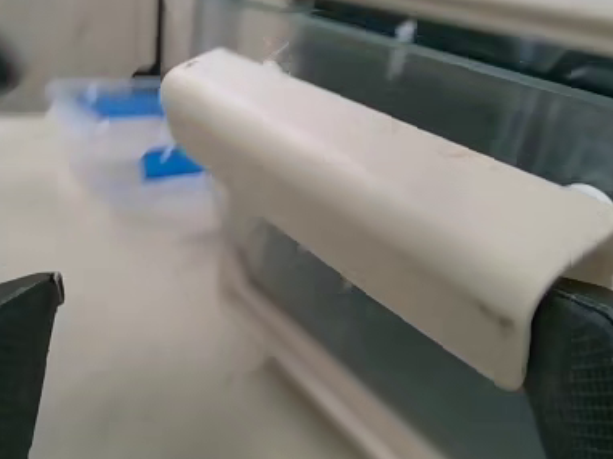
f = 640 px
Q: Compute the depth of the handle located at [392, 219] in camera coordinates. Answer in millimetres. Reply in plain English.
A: The estimated depth of the handle located at [392, 219] from the camera is 102 mm.
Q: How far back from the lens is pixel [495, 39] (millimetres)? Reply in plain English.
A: The distance from the camera to pixel [495, 39] is 209 mm.
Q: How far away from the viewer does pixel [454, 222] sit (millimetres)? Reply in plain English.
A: The estimated depth of pixel [454, 222] from the camera is 96 mm.
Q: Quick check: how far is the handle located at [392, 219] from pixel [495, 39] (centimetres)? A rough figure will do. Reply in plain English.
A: distance from the handle located at [392, 219] to pixel [495, 39] is roughly 13 cm
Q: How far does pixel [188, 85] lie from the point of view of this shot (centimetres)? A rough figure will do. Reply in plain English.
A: The camera sees pixel [188, 85] at a depth of 15 cm.
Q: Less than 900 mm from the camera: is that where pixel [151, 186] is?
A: yes
